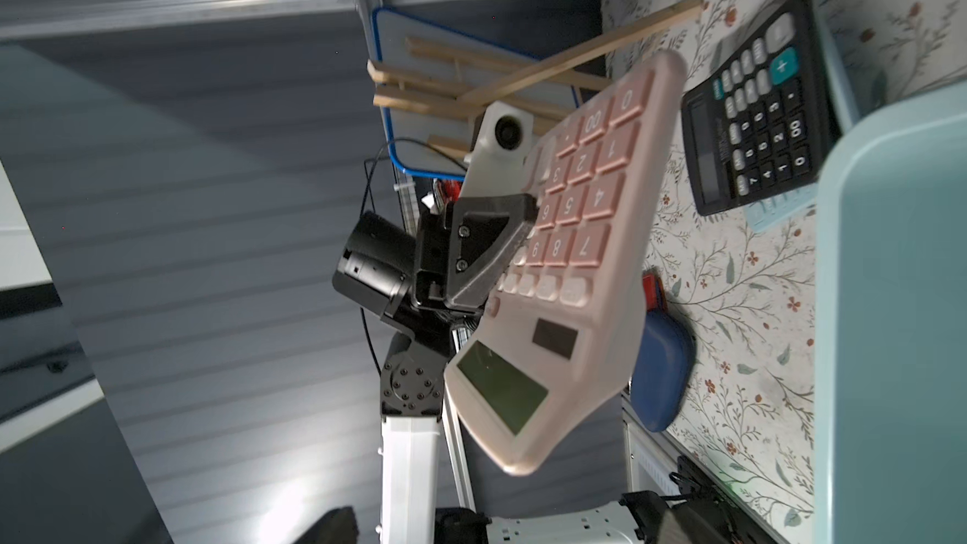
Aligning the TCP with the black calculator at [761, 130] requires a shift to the right.
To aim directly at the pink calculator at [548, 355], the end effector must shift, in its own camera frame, up.
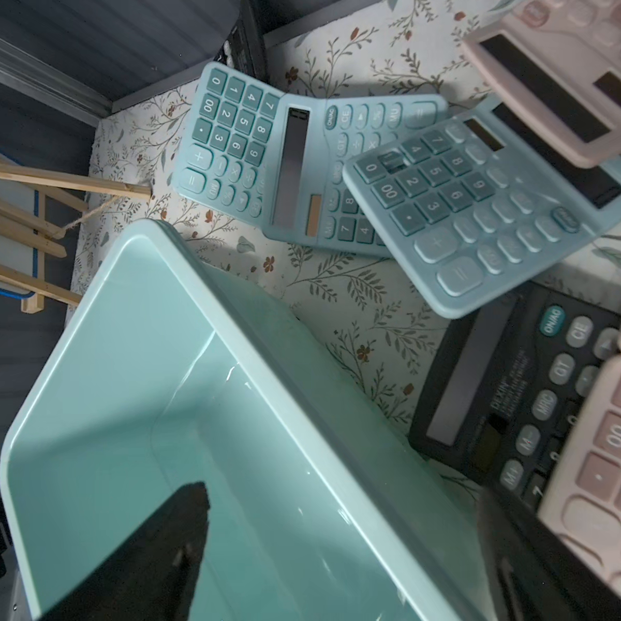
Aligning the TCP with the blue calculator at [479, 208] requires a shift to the right.
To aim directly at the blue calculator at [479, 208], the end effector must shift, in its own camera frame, up.
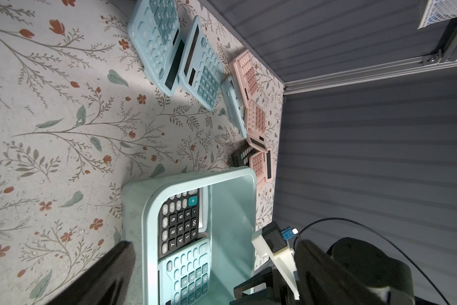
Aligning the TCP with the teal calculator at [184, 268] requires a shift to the left.
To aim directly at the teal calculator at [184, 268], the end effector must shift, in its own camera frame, down.
